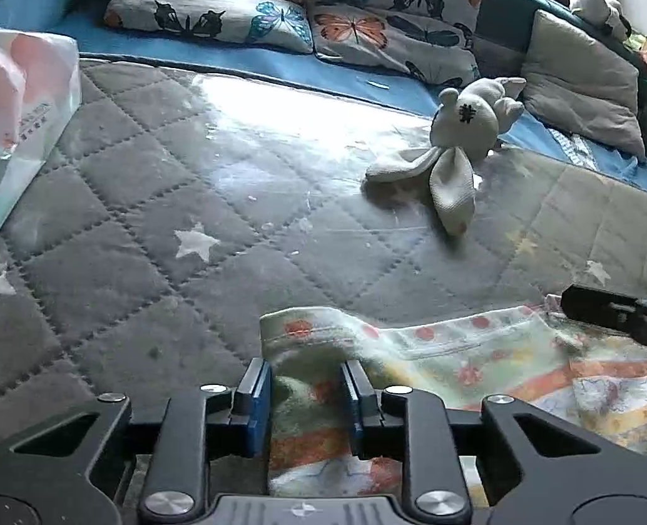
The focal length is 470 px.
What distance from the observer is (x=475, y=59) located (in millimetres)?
1537

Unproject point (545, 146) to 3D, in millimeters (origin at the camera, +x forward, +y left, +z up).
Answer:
(1290, -688, 355)

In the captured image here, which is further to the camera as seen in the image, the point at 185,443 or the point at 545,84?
the point at 545,84

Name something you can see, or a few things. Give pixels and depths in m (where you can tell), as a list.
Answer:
- small patterned garment (478,374): 0.208 m
- white plush rabbit (460,143): 0.317 m
- blue sofa (241,62)
- grey cushion (585,93): 1.541 m
- grey quilted mat (178,205): 0.231 m

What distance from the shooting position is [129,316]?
181 millimetres

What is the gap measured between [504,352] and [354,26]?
1.290 m

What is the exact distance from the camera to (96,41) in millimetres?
987

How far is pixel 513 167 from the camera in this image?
1.234 feet

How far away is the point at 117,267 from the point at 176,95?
0.535 feet

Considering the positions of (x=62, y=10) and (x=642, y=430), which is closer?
(x=642, y=430)

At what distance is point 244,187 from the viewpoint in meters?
0.255

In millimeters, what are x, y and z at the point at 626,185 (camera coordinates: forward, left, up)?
(452, -354, 87)

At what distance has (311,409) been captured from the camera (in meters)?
0.156

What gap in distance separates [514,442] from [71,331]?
165 millimetres

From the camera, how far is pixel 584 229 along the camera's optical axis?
1.131 feet

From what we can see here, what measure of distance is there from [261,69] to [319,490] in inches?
43.13

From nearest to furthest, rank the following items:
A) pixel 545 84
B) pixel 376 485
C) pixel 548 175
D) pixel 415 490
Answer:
1. pixel 415 490
2. pixel 376 485
3. pixel 548 175
4. pixel 545 84

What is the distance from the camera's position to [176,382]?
0.551ft
